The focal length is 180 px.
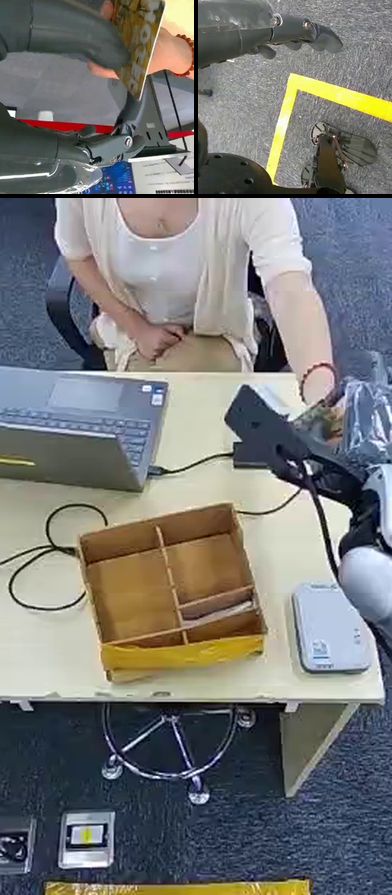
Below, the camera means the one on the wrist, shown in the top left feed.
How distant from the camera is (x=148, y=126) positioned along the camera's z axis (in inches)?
40.99

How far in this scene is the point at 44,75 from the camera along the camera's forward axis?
2.07m

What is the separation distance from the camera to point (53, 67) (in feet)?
6.38

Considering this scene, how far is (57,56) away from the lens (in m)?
1.81

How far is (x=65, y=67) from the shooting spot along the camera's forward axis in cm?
197.7

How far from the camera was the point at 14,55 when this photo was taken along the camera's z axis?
5.693 feet

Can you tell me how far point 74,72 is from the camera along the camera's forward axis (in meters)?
2.07

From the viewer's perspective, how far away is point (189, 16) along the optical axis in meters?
0.46
